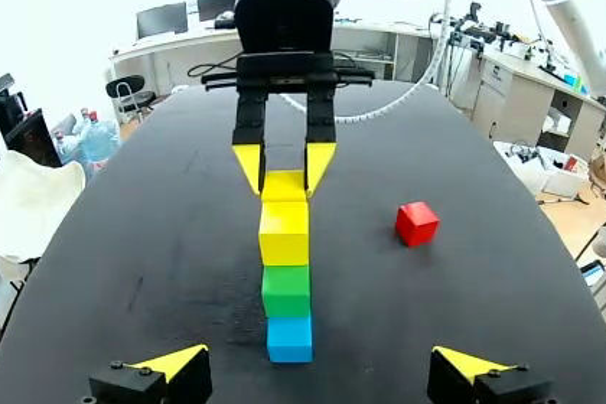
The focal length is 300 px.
the yellow cube at (283, 222) is the destination; in depth from the camera, the red cube at (417, 222) goes closer
The translation of the green cube at (286, 284) that puts it where the yellow cube at (283, 222) is, in camera coordinates, is 0.1 cm to the left, 4.0 cm up and 0.2 cm back.
The green cube at (286, 284) lies, in relation to the red cube at (417, 222), on the left side of it in the image.
The red cube at (417, 222) is the target; the vertical direction the green cube at (286, 284) needs to travel in the image is up.
